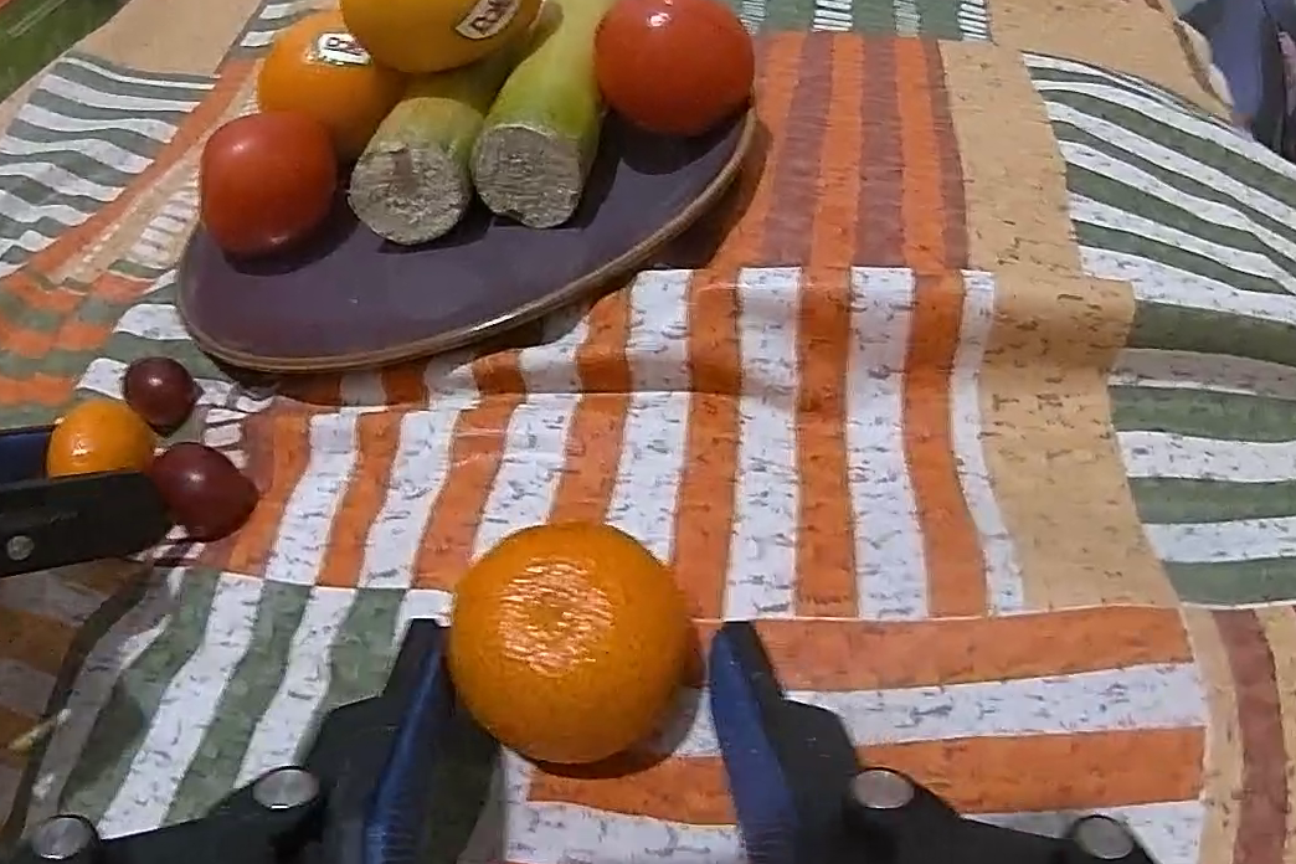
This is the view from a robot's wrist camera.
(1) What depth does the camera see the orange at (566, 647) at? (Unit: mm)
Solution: I'd say 105 millimetres.
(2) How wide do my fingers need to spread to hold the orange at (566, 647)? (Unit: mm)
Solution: Probably around 36 millimetres.
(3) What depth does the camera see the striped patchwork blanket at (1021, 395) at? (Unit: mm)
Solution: I'd estimate 151 millimetres.
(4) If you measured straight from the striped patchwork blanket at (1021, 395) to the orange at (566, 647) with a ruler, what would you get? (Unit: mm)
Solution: approx 119 millimetres
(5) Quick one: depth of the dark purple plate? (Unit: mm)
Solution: I'd say 214 millimetres.
